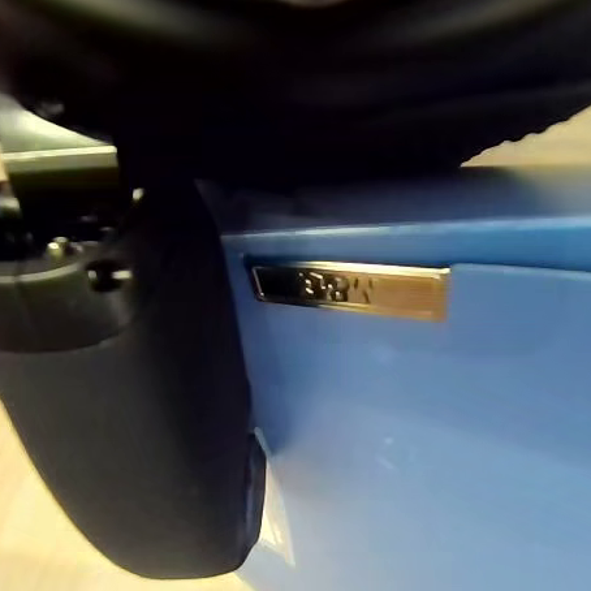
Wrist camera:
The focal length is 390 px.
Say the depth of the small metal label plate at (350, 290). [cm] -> 6.3 centimetres
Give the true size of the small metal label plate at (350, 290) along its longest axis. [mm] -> 32 millimetres
